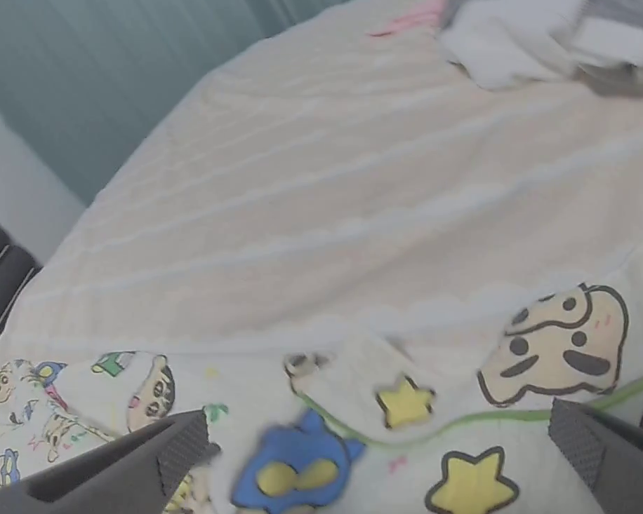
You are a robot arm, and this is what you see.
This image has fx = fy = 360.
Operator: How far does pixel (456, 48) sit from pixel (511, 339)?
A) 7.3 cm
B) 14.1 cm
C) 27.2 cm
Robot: C
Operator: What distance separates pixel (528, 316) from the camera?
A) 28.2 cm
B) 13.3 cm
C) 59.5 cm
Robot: B
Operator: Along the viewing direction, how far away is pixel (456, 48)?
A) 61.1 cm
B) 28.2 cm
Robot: B
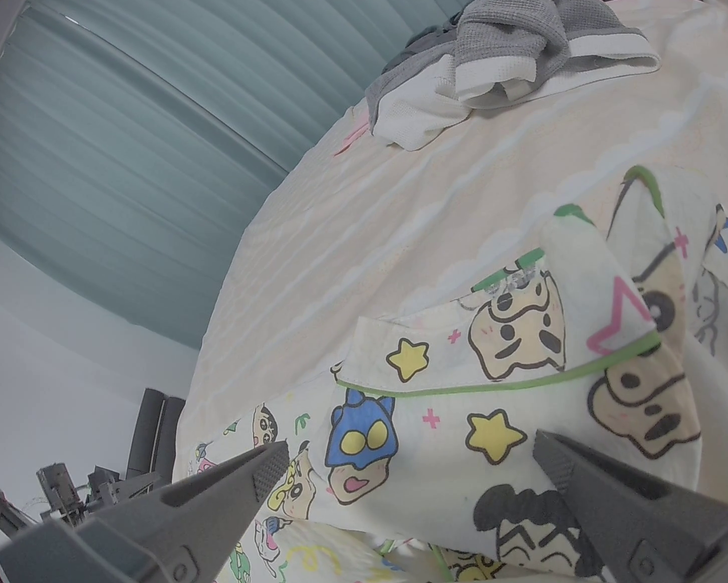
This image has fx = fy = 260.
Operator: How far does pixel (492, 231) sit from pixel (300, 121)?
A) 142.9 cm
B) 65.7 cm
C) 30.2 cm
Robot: A
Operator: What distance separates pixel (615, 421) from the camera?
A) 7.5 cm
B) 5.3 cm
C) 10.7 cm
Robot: B
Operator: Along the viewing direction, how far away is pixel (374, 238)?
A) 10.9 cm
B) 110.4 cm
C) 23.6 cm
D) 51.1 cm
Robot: C
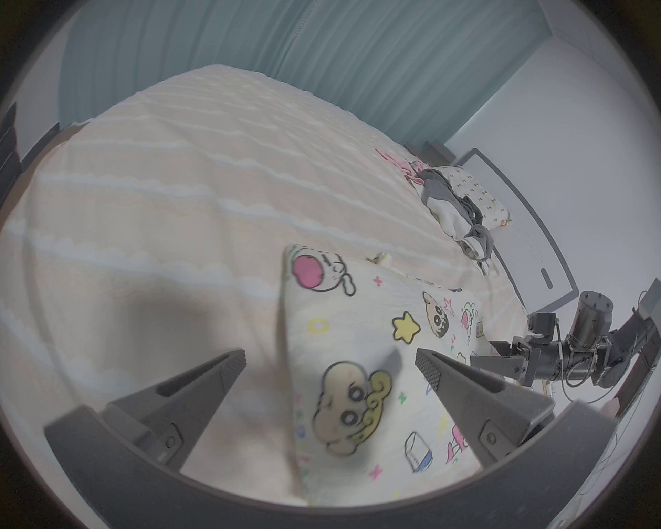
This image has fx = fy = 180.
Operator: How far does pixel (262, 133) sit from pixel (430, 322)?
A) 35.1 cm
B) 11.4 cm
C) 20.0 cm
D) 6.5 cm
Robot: A
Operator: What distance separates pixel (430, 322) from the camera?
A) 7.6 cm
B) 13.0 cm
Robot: B
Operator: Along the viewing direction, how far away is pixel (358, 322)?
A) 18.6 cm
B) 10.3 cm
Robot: B
